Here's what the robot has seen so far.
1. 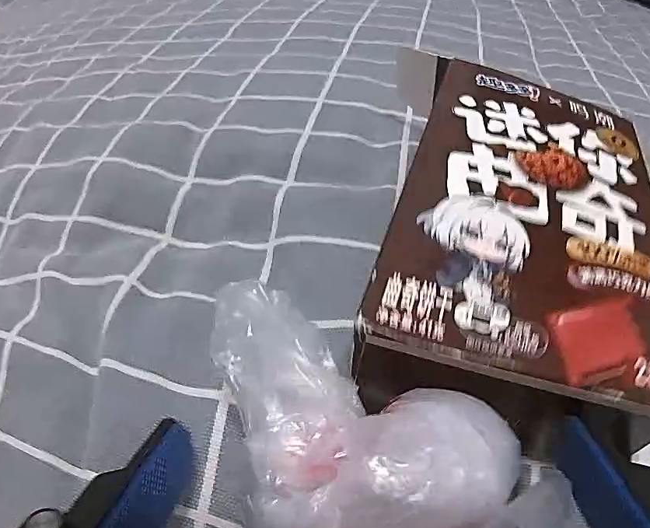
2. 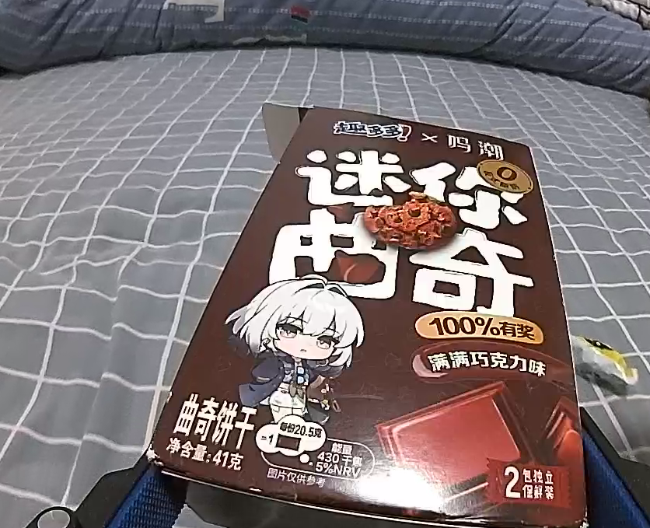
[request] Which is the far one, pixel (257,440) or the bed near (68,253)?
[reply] bed near (68,253)
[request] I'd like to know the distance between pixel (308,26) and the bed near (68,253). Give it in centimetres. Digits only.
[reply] 68.4
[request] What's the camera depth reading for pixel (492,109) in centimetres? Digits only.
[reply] 65.2
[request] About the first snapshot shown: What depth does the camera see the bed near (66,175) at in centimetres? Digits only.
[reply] 21.7
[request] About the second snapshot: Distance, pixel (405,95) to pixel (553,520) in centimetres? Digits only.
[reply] 67.1
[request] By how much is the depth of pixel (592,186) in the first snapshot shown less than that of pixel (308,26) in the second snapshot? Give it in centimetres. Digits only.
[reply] 69.0
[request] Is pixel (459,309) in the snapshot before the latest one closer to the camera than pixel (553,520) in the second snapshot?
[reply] No.
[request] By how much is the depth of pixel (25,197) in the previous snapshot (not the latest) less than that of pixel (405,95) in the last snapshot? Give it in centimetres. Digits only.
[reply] 46.1
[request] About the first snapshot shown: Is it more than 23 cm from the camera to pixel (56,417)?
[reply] No.
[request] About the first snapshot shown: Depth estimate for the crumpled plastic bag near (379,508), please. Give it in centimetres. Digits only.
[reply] 8.3
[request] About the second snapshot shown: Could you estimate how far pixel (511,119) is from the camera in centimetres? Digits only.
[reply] 61.5
